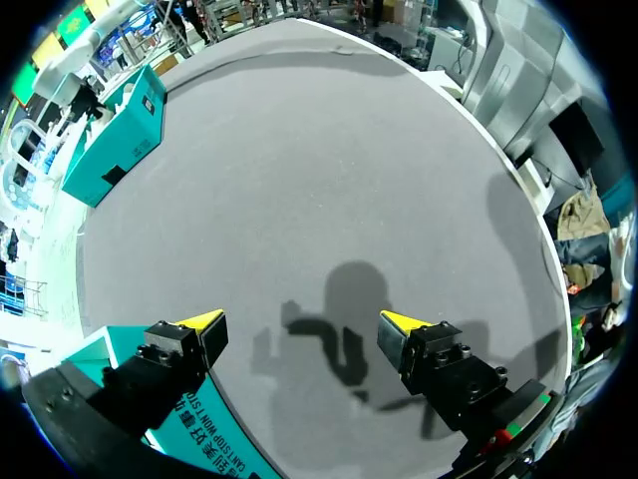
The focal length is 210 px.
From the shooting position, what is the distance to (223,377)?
0.721 feet

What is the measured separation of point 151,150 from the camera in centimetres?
35.7

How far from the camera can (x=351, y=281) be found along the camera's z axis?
24.2 centimetres

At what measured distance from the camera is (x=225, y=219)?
0.283 metres

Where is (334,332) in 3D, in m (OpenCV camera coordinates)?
(0.027, 0.110, 0.227)

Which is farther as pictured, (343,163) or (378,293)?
(343,163)

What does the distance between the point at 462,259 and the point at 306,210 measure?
0.224 m

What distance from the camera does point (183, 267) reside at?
269mm

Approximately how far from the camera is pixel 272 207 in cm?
28.0

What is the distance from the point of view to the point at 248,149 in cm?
31.5

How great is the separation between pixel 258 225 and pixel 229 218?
0.047 metres

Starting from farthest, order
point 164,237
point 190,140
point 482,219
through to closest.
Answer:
point 190,140 > point 164,237 > point 482,219

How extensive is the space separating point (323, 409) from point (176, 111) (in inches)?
26.96

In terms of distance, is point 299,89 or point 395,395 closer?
point 395,395

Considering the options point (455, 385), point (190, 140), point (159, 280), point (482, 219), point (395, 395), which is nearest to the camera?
point (455, 385)

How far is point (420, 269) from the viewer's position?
0.774 ft

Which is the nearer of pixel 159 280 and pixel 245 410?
pixel 245 410

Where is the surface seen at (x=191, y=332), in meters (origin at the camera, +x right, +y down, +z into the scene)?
(-0.050, 0.040, 0.071)

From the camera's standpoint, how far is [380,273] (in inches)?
9.47

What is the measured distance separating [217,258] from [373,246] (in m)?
0.204

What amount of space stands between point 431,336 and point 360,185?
0.238 metres

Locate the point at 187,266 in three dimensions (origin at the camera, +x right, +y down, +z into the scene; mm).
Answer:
(-180, 42, 269)

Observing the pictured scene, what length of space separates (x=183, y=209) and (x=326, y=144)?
25.0 cm
